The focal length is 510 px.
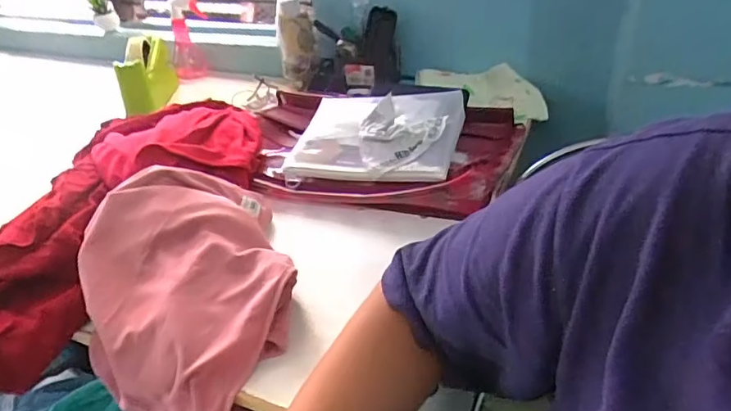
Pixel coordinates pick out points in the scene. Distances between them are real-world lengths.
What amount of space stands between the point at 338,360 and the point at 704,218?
0.264 meters

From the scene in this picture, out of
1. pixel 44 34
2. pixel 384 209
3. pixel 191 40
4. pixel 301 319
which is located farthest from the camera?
pixel 44 34

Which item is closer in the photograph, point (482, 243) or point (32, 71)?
point (482, 243)

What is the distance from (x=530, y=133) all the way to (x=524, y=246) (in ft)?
1.961

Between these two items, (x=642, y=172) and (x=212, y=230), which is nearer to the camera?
(x=642, y=172)

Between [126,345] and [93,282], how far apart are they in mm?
79

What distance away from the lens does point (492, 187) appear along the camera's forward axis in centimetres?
64.4

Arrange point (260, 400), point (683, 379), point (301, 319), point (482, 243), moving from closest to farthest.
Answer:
point (683, 379) → point (482, 243) → point (260, 400) → point (301, 319)

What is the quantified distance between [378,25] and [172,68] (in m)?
0.446

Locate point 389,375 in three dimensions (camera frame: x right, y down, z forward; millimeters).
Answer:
(18, 128, 384)

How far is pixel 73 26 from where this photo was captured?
121.3 cm

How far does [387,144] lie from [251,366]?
0.319m

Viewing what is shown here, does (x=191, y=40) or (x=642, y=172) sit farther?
(x=191, y=40)

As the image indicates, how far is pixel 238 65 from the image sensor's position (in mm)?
1076

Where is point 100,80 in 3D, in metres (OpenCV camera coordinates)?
(-0.627, -0.296, 1.207)

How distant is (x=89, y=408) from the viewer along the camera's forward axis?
2.032 ft

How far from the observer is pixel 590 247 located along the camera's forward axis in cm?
23.9

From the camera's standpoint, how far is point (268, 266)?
503 millimetres

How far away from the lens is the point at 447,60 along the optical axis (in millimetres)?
1352

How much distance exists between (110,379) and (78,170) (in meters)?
0.273

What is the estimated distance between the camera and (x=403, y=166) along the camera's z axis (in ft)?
2.057

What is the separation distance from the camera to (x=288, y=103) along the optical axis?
0.853 m

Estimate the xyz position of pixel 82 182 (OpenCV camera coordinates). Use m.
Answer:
(-0.334, -0.027, 0.601)
